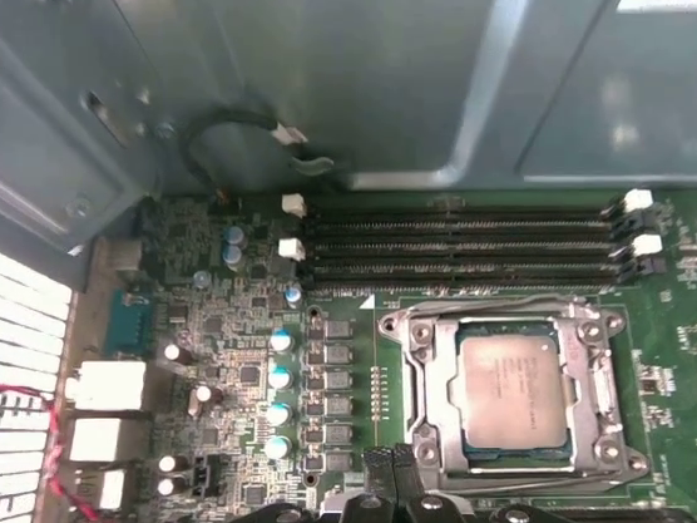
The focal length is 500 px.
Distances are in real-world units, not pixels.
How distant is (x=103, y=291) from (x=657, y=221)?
9.48 inches

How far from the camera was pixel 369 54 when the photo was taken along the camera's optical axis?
157 millimetres

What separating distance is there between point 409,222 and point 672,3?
121 mm

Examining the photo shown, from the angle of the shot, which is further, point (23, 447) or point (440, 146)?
point (440, 146)

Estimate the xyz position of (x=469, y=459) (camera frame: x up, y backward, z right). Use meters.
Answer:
(-0.076, -0.188, 0.046)

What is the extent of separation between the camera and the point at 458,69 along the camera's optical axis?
162mm

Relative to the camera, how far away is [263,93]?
6.79 inches

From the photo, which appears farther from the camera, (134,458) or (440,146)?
(440,146)

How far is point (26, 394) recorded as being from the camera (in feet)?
0.512

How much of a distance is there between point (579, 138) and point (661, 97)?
0.101 ft

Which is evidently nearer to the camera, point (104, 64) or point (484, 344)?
point (104, 64)

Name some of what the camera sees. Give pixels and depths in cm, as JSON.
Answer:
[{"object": "cpu", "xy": [523, 386], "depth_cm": 19.1}]

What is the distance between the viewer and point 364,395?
20.0cm

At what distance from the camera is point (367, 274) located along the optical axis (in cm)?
21.6

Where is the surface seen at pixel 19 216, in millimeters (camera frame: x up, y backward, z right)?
(13, -148, -97)

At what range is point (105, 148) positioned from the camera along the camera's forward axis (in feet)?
0.513

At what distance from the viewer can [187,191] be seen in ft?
0.750

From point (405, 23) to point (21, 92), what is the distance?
10.2 centimetres
